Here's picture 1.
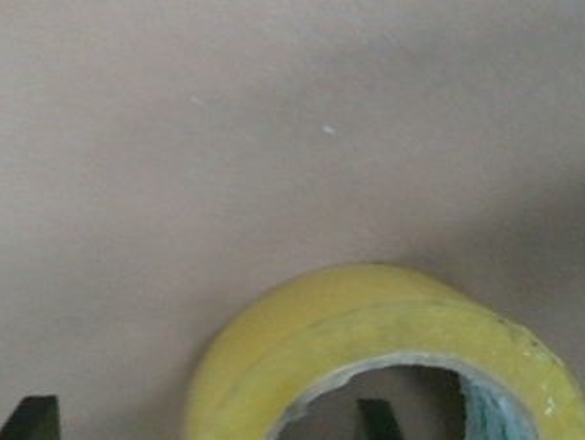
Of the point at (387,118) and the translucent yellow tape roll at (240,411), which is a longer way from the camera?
The point at (387,118).
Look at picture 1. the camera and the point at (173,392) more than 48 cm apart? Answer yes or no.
No.
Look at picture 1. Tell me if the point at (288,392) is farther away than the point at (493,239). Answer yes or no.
No.
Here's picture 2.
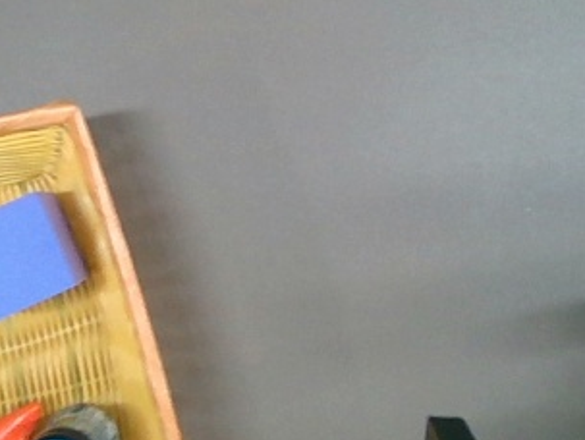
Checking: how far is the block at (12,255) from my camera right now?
Roughly 42.7 cm.
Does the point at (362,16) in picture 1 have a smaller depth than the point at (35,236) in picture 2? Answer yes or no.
Yes.
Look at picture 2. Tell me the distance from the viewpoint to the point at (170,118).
Roughly 50.1 cm.
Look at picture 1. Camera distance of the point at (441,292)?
Roughly 21.0 cm.
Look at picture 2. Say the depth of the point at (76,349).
Roughly 49.1 cm.
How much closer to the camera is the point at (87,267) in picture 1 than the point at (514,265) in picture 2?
30.8 cm.
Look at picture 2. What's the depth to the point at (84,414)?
Roughly 46.8 cm.
